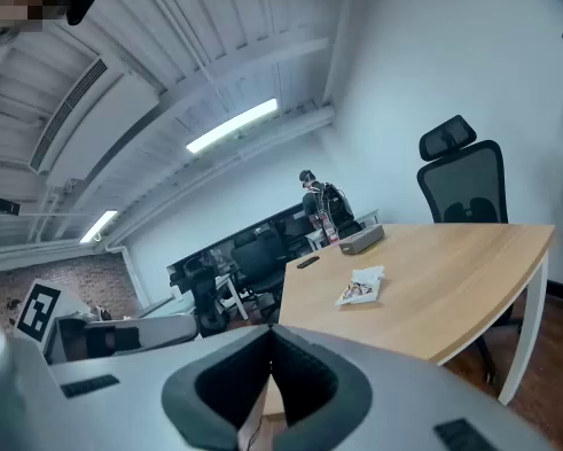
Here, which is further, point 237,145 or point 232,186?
point 232,186

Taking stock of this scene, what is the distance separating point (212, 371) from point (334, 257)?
3.203 feet

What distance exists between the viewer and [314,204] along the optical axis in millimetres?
1970

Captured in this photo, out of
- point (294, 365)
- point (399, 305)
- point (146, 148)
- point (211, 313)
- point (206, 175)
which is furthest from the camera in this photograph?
point (206, 175)

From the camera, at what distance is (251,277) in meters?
2.275

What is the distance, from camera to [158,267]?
3.370 metres

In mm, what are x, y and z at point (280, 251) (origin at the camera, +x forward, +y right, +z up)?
(2711, -16, -416)

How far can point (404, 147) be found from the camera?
155.3cm

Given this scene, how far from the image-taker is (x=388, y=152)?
183.6 centimetres

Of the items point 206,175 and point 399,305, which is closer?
point 399,305

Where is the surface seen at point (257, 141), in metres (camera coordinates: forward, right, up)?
(2.709, -0.380, 1.379)

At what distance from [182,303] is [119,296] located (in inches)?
126.76

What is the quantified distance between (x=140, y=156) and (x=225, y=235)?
207.7cm

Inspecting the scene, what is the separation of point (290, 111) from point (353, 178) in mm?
1757

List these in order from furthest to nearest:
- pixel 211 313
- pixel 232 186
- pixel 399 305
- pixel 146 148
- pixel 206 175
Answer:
pixel 232 186, pixel 206 175, pixel 146 148, pixel 211 313, pixel 399 305

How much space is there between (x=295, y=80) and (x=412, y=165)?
2150 mm

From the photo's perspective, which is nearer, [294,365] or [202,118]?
[294,365]

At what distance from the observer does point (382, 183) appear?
2.199 m

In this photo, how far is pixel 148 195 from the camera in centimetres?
296.8

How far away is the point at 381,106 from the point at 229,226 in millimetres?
3062

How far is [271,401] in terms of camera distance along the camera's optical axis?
0.210 metres

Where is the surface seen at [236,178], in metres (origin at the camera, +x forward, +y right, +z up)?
(3.355, -0.881, 0.948)

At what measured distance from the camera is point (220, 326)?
149.9cm
